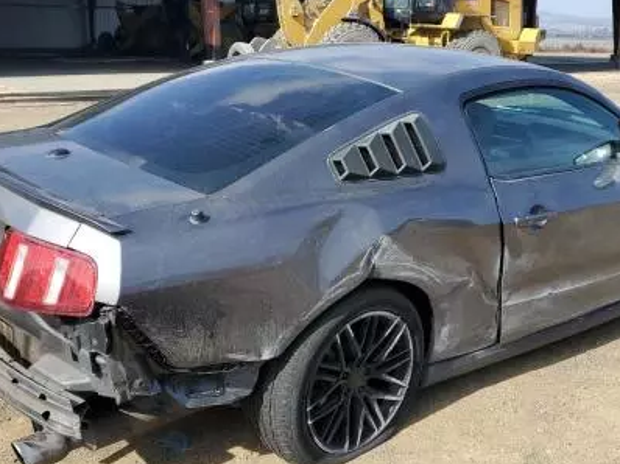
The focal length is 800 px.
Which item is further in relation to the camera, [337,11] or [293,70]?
[337,11]

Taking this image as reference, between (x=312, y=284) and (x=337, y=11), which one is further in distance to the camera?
(x=337, y=11)

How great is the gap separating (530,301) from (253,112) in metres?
1.45

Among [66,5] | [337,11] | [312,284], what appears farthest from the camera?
[66,5]

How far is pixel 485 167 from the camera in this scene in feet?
10.8

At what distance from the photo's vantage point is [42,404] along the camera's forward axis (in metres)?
2.60

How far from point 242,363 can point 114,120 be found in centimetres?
132

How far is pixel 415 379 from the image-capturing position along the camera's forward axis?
321cm

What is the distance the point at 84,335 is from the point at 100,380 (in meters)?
0.15

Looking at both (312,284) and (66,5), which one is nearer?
(312,284)

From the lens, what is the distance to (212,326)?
100 inches

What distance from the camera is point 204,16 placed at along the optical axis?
909 inches

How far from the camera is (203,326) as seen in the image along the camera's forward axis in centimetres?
253

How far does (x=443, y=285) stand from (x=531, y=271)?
532 mm

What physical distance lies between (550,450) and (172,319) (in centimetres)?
170

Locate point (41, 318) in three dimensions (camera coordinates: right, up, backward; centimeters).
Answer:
(-84, -27, -257)

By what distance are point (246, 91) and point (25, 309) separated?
1.36m

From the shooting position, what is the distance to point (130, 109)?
353cm

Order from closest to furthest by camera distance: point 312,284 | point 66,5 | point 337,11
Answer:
point 312,284, point 337,11, point 66,5

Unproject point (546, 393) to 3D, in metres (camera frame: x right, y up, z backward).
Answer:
(1.09, -0.75, -3.66)

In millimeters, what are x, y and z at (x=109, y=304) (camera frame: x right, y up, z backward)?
(-582, -211, -2368)

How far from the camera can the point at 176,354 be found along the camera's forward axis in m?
2.51

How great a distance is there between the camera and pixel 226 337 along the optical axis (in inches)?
102
